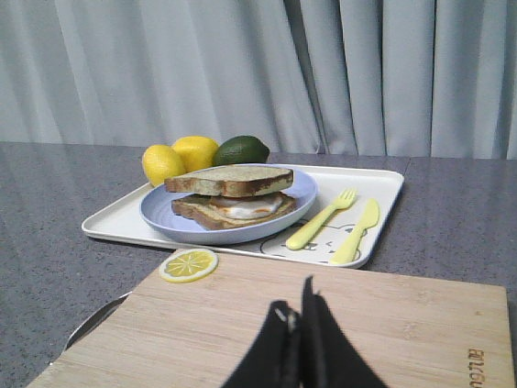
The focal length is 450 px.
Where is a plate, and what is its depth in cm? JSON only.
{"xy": [168, 219], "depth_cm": 56.8}
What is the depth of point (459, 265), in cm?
45.0
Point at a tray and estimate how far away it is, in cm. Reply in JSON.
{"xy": [116, 222], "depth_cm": 59.8}
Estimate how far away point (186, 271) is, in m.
0.445
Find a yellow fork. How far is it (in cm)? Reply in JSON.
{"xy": [296, 242], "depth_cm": 49.9}
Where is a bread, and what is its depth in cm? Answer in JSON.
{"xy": [231, 181], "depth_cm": 50.5}
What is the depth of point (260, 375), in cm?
7.9
